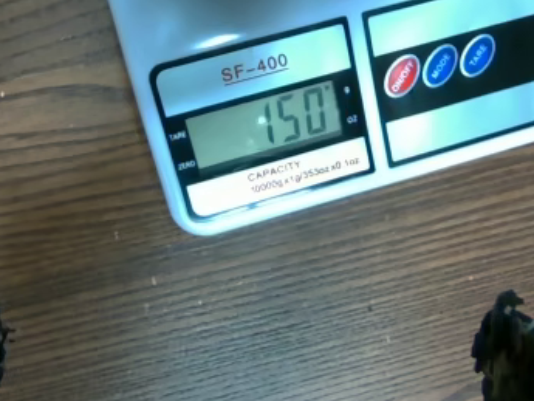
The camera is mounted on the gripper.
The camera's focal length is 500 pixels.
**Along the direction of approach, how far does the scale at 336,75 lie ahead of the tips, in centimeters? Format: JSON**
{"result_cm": 9.7}

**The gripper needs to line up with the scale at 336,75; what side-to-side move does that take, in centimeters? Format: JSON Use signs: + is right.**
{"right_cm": 3.1}

